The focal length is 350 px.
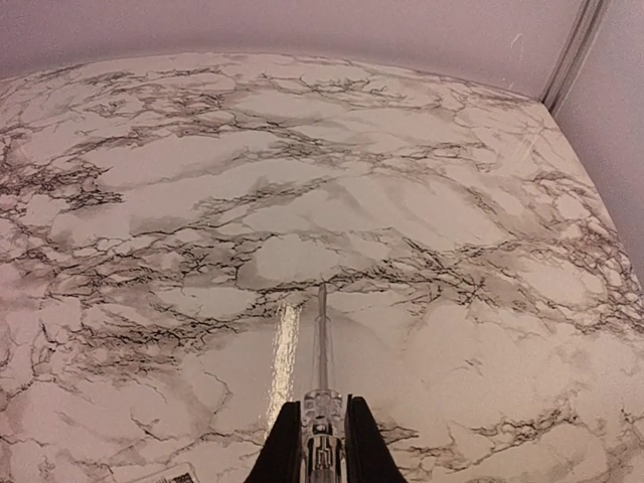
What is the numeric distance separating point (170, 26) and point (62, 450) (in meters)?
0.585

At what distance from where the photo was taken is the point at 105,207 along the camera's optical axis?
0.283 metres

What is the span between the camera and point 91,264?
0.810 feet

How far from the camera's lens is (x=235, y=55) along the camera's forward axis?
472 mm

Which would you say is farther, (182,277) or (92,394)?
(182,277)

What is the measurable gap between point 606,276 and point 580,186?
13.9 centimetres

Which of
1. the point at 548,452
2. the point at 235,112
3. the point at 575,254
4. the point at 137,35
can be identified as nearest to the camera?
the point at 548,452

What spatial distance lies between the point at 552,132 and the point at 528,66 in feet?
0.463

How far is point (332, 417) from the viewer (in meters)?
0.092

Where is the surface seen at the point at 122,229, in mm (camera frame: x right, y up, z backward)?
(-166, 8, -269)

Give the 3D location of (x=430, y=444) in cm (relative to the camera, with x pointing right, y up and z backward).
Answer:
(7.4, -13.1, -18.7)

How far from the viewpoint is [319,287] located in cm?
25.2

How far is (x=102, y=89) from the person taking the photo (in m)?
0.412

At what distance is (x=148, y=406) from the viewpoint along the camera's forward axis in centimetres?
18.9

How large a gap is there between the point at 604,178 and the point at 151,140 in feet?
1.999

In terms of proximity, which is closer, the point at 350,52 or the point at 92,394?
the point at 92,394

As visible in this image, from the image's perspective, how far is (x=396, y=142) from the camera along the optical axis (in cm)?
36.2
